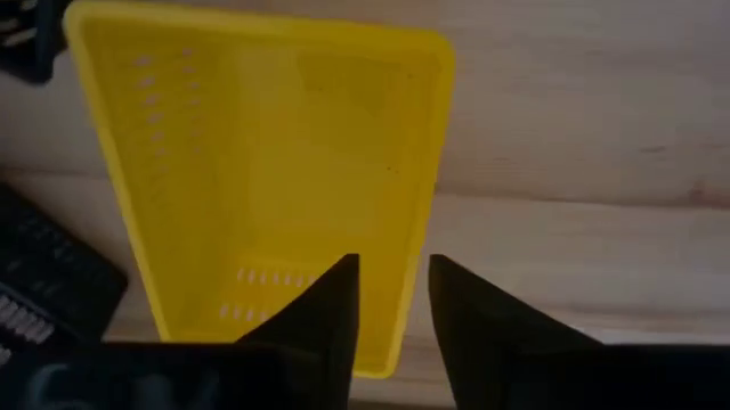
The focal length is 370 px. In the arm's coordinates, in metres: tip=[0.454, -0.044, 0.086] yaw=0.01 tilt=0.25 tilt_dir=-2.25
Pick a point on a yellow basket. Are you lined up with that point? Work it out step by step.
Yellow basket: at (269, 115)
Where the gripper would land: (406, 239)
Gap right in the image: about -0.070 m
Gap up in the image: about 0.021 m
Image right, in the arm's axes = (cos(yaw), sin(yaw)) = (cos(0.01), sin(0.01)) = (1.000, 0.010)
Image up, in the arm's axes = (-sin(yaw), cos(yaw)) = (-0.010, 1.000)
Move = gap right * image right + gap up * image up = -0.070 * (1.000, 0.010) + 0.021 * (-0.010, 1.000) = (-0.070, 0.020) m
New position = tip + move = (0.454, -0.044) + (-0.070, 0.020) = (0.384, -0.024) m
Length of the move = sqrt((-0.070)^2 + 0.020^2) = 0.073 m
Lined up (within 0.02 m)? 0.073 >= 0.02, so no
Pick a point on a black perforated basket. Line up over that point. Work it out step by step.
Black perforated basket: at (62, 284)
Where the gripper would land: (406, 239)
Gap right in the image: about -0.219 m
Gap up in the image: about -0.087 m
Image right, in the arm's axes = (cos(yaw), sin(yaw)) = (cos(0.01), sin(0.01)) = (1.000, 0.010)
Image up, in the arm's axes = (-sin(yaw), cos(yaw)) = (-0.010, 1.000)
Move = gap right * image right + gap up * image up = -0.219 * (1.000, 0.010) + (-0.087) * (-0.010, 1.000) = (-0.218, -0.089) m
New position = tip + move = (0.454, -0.044) + (-0.218, -0.089) = (0.236, -0.133) m
Length of the move = sqrt((-0.218)^2 + (-0.089)^2) = 0.235 m
Lined up to begin with (within 0.02 m)? 0.235 >= 0.02, so no
